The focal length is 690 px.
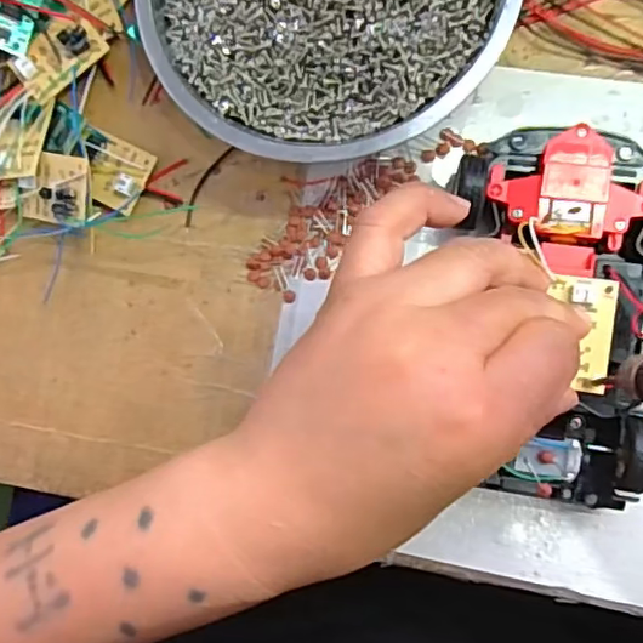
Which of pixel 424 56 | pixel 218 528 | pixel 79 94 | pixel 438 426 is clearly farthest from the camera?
pixel 79 94

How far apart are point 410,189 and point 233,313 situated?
0.386 ft

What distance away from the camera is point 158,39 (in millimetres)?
278

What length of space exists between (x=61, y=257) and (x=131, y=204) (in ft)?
0.136

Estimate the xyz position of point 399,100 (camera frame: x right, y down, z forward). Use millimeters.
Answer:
(29, -84, 267)

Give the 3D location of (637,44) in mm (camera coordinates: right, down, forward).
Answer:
(130, -114, 295)

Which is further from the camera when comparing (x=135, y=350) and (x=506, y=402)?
(x=135, y=350)

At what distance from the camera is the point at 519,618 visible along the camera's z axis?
0.333 meters

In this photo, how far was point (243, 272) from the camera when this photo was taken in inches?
12.17

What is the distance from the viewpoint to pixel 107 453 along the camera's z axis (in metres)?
0.310

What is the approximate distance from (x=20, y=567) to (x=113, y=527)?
36 millimetres

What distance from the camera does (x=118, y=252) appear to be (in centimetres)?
31.2

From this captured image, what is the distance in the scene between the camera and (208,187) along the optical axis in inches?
12.34

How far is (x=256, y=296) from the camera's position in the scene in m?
0.307

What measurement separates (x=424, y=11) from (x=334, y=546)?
0.194 m

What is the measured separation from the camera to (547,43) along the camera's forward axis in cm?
30.0

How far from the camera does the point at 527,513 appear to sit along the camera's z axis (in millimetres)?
289

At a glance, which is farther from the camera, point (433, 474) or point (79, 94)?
point (79, 94)

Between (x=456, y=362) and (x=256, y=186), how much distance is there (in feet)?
0.526

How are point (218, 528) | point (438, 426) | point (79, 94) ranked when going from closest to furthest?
point (438, 426)
point (218, 528)
point (79, 94)

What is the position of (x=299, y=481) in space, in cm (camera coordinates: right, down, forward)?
(-0.7, 4.6, 19.5)

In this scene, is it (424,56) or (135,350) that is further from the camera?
(135,350)

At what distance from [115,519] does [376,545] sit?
3.23 inches
